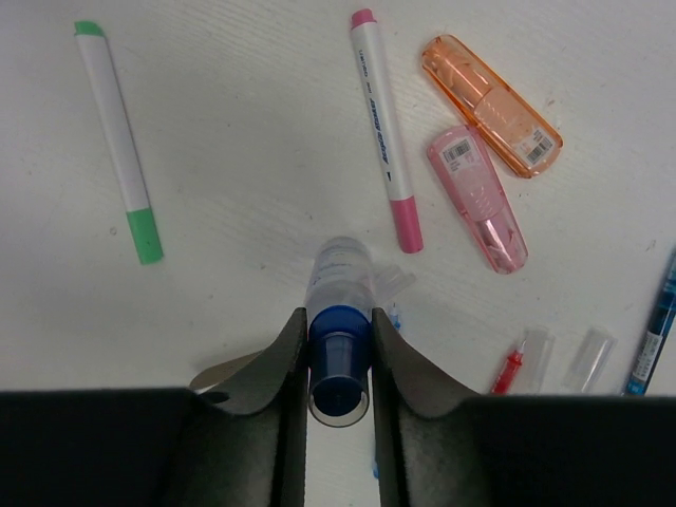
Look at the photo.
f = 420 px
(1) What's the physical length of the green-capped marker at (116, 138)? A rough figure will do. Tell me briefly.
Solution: close to 12 cm
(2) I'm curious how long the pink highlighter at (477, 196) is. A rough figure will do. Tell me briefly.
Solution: Around 9 cm, longest side.
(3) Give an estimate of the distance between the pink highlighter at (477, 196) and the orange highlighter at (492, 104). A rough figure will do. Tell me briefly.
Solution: Close to 5 cm.
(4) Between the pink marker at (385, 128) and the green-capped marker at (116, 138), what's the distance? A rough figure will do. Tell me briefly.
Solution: Somewhere around 14 cm.
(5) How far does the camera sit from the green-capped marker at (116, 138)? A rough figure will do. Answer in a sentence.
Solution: The camera is 21 cm from the green-capped marker at (116, 138).
